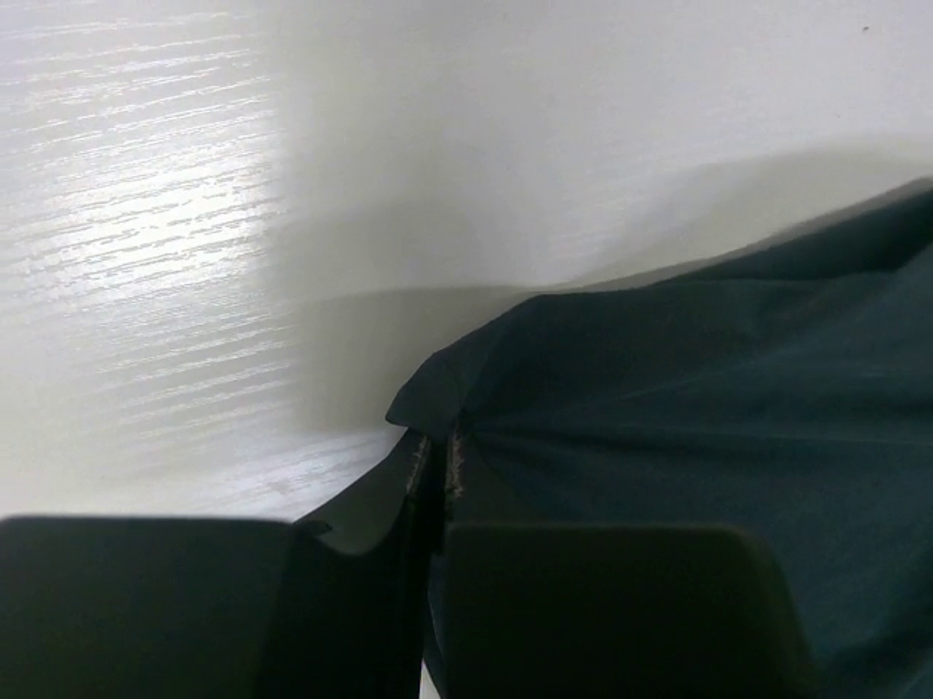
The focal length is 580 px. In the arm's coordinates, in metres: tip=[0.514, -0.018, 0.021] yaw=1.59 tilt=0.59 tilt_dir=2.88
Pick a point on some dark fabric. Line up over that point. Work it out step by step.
Dark fabric: pixel (750, 392)
Where the gripper would land: (440, 411)
Gap right in the image ≈ 0.089 m
Gap up in the image ≈ 0.002 m
Image right, in the arm's axes = (cos(yaw), sin(yaw)) = (cos(1.59), sin(1.59)) = (-0.019, 1.000)
Image up, in the arm's axes = (-sin(yaw), cos(yaw)) = (-1.000, -0.019)
Move = gap right · image right + gap up · image up = 0.089 · (-0.019, 1.000) + 0.002 · (-1.000, -0.019) = (-0.004, 0.089) m
Goal = tip + move = (0.514, -0.018) + (-0.004, 0.089) = (0.510, 0.071) m
Distance to move = √((-0.004)² + 0.089²) = 0.089 m
Lined up already (within 0.02 m)? 0.089 ≥ 0.02, so no
